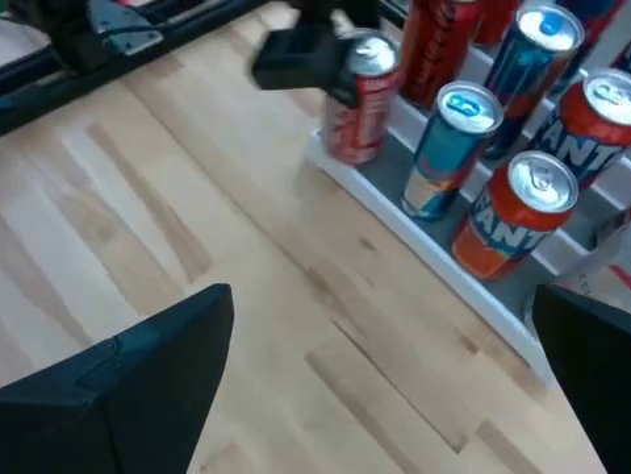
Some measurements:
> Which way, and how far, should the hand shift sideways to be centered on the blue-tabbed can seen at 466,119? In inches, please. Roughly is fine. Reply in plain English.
The arm's lateral step to align the jaws with the blue-tabbed can seen at 466,119 is 3 inches to the right.
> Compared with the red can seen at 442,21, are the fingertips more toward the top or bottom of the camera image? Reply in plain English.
The fingertips are closer to the bottom edge than the red can seen at 442,21.
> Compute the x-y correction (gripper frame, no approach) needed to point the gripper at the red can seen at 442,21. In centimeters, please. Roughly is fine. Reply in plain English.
To line the gripper up with the red can seen at 442,21 in its own frame, it should move 6 centimeters to the right and 10 centimeters up.
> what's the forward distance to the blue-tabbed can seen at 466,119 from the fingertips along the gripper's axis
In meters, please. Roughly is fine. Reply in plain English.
The remaining forward travel before the fingers are even with the blue-tabbed can seen at 466,119 is 0.23 meters.
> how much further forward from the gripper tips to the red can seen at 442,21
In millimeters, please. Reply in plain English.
The axial distance from the jaws to the red can seen at 442,21 is 305 millimeters.
